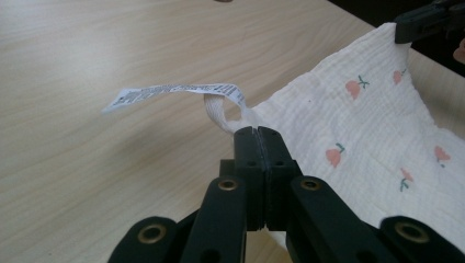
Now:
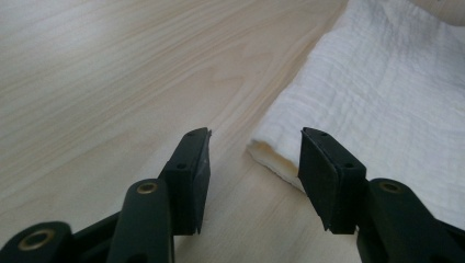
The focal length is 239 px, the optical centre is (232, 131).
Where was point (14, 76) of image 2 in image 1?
[106, 172]
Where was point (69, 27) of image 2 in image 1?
[149, 123]
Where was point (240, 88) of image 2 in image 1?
hidden
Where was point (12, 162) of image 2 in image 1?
out of view
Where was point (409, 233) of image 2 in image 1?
on the gripper
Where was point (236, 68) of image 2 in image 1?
hidden
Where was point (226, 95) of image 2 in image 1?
hidden
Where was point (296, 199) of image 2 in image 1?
out of view
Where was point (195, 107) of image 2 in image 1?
hidden
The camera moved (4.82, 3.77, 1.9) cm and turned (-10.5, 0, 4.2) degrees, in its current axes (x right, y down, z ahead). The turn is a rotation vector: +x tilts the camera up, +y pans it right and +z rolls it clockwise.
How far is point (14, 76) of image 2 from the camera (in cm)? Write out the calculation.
Same point in image 1: (106, 172)
Lens distortion: small
With the camera's turn undone = (106, 172) rotated by (10.5, 0, -4.2) degrees = (110, 137)
Shift in x = 110 - 14 = 96 px
Pixels from centre = 110 - 232 = -122 px
Depth = (focal length * move right - pixels from centre * move ahead) / shift = (239 * 4.82 - (-122) * 1.9) / 96 = (1151.98 - (-231.8)) / 96 = 1383.78 / 96 = 14.4 cm
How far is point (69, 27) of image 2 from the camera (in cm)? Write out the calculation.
Same point in image 1: (149, 123)
Lens distortion: small
With the camera's turn undone = (149, 123) rotated by (10.5, 0, -4.2) degrees = (145, 85)
Shift in x = 145 - 69 = 76 px
Pixels from centre = 145 - 232 = -87 px
Depth = (focal length * move right - pixels from centre * move ahead) / shift = (239 * 4.82 - (-87) * 1.9) / 76 = (1151.98 - (-165.3)) / 76 = 1317.28 / 76 = 17.3 cm
